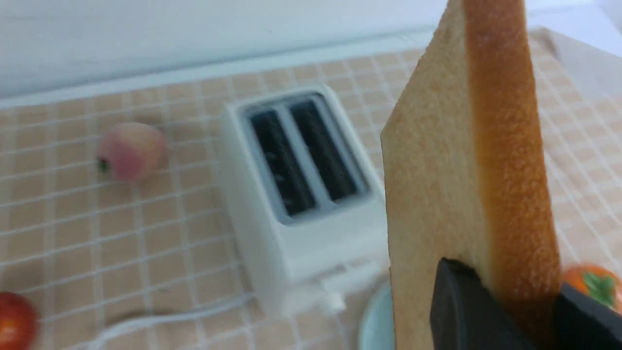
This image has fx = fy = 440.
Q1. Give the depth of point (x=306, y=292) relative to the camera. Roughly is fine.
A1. It's about 40 cm away.

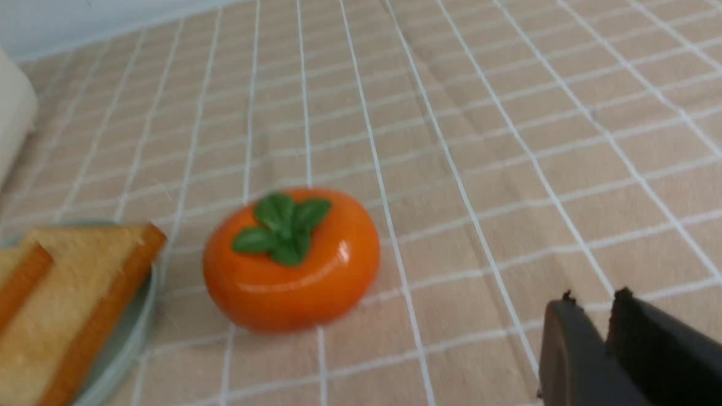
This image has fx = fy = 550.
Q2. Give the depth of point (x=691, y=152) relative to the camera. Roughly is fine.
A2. It's about 31 cm away.

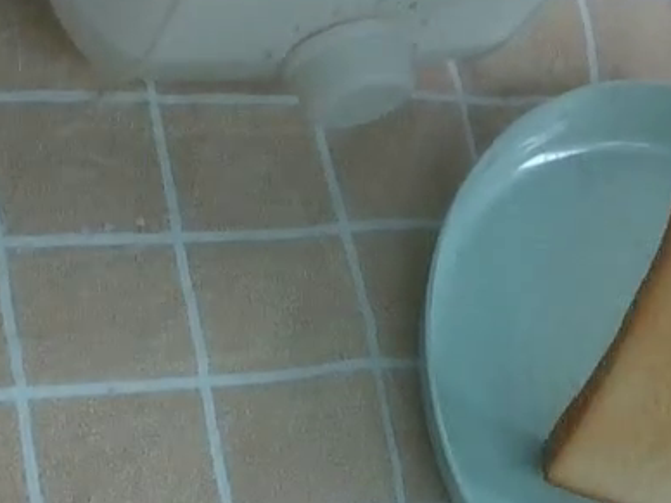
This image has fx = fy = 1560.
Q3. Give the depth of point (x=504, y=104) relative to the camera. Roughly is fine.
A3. It's about 49 cm away.

